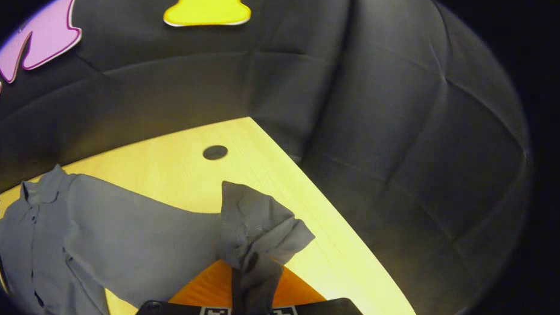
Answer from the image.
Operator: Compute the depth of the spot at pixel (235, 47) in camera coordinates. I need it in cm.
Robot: Close to 34.8 cm.
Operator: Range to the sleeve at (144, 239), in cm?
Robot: It's 19.6 cm away.
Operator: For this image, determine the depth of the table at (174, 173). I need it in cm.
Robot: I'd estimate 31.8 cm.
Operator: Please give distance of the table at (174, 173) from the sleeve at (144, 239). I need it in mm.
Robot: It comes to 156 mm.
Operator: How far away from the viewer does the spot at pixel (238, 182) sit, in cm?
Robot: About 31.5 cm from the camera.
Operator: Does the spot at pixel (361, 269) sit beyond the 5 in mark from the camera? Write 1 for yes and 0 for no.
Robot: 1
